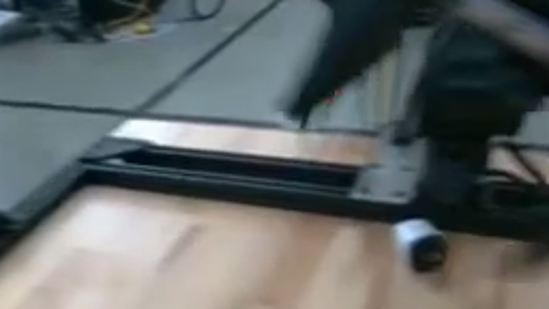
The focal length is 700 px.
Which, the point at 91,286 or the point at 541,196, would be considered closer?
the point at 91,286

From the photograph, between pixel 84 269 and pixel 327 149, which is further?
pixel 327 149

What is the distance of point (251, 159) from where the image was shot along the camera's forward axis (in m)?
0.73

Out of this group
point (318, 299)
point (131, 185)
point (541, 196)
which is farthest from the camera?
point (131, 185)

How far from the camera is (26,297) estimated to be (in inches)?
21.28

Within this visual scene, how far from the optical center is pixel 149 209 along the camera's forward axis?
674mm

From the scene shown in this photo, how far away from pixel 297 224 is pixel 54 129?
2736mm

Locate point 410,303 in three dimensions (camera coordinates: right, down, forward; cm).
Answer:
(10.0, 11.3, 53.4)

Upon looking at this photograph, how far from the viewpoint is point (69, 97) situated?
136.63 inches

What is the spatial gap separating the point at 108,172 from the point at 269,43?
11.433ft

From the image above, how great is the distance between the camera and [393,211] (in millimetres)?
638

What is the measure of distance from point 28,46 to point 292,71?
6.036ft

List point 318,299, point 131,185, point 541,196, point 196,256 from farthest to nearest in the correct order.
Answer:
point 131,185 → point 541,196 → point 196,256 → point 318,299

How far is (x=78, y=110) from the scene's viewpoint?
131.62 inches

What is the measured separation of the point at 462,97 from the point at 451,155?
2.83 inches

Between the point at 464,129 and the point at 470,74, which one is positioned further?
the point at 464,129

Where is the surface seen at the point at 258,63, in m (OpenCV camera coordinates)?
(-0.102, -0.481, 3.828)

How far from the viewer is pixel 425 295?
54.3 cm

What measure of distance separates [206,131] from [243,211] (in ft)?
0.61

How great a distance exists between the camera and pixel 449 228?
0.63m

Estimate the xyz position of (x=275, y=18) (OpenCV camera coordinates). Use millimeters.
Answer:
(-15, -863, 4624)

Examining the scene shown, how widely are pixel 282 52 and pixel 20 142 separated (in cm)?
160.5

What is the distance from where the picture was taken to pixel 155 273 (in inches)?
22.47
